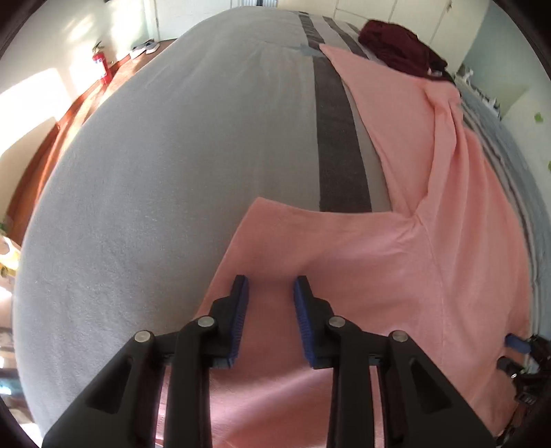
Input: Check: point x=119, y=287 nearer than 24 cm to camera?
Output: Yes
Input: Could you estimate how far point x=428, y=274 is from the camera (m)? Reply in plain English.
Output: Looking through the camera, point x=428, y=274 is about 0.125 m away.
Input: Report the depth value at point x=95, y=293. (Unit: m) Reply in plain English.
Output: From the viewpoint of this photo, point x=95, y=293 is 0.097 m away.
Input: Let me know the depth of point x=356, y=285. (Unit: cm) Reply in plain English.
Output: Point x=356, y=285 appears at a camera distance of 12.5 cm.
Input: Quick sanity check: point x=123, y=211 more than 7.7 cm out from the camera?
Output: Yes
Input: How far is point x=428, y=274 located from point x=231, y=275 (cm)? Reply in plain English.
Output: The vector from point x=428, y=274 to point x=231, y=275 has a length of 14.3 cm.
